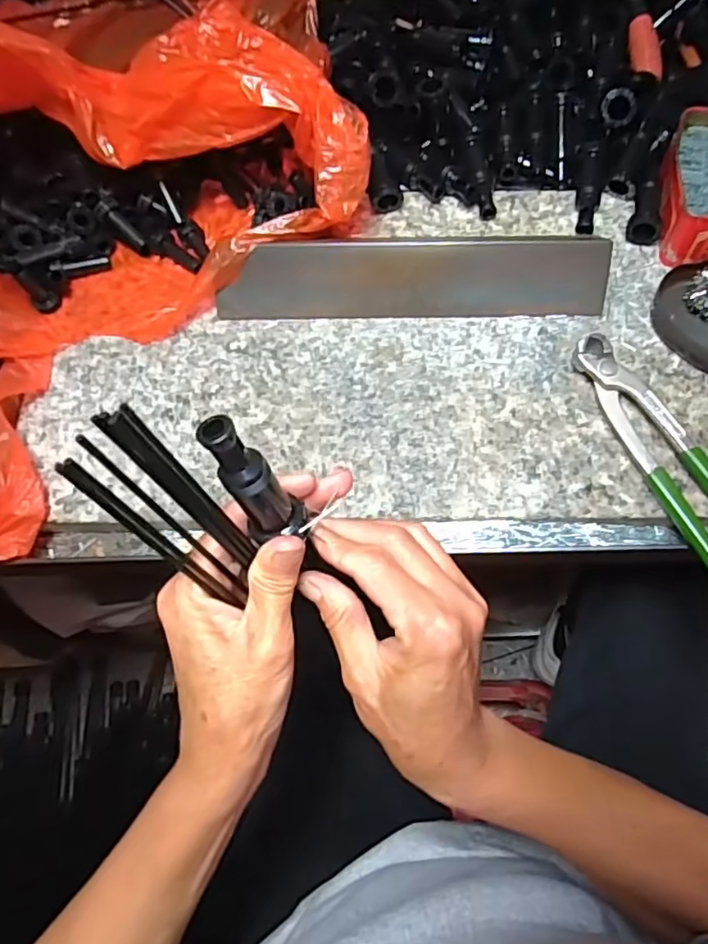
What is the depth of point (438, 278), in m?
0.420
